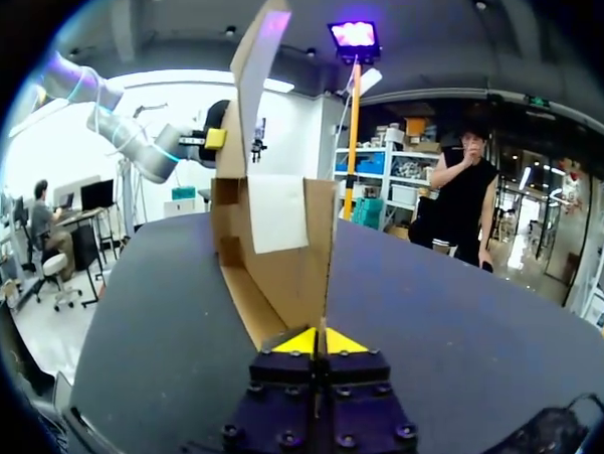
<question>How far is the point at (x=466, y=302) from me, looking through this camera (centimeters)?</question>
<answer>23 centimeters.</answer>
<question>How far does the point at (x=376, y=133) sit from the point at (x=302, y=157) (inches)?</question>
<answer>I get 55 inches.</answer>
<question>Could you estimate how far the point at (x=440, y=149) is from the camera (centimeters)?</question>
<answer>That's 199 centimeters.</answer>
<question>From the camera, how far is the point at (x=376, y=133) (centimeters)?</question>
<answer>Estimated at 314 centimeters.</answer>
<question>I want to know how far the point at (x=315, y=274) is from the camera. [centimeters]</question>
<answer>Approximately 13 centimeters.</answer>
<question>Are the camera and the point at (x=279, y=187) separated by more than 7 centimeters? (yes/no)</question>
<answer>yes</answer>
